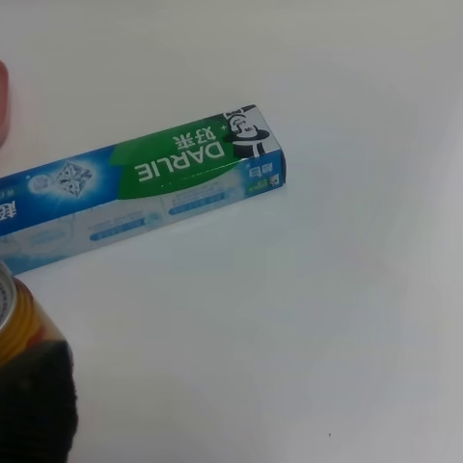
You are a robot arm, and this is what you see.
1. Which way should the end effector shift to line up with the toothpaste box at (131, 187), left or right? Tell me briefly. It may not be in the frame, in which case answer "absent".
Left for the toothpaste box at (131, 187).
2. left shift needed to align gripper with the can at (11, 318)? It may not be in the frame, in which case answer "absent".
Yes.
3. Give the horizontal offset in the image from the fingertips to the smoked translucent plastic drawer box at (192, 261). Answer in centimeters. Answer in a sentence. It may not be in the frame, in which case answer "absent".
absent
